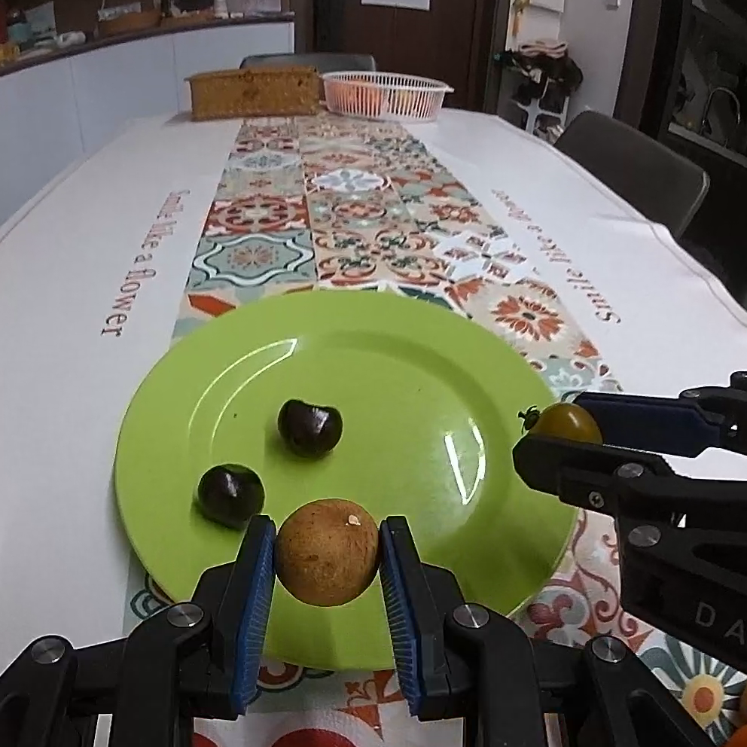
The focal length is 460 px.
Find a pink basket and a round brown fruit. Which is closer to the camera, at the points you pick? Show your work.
Pink basket: pixel (351, 92), depth: about 72.3 cm
Round brown fruit: pixel (325, 557), depth: about 10.2 cm
Depths: 10.2 < 72.3
Closer to the camera: round brown fruit
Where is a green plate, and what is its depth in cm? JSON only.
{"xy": [430, 394], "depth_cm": 24.5}
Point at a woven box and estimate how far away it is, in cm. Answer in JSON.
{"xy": [279, 92], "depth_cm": 72.9}
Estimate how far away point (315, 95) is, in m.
0.741
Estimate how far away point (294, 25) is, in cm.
136.7
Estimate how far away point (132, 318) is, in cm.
30.2
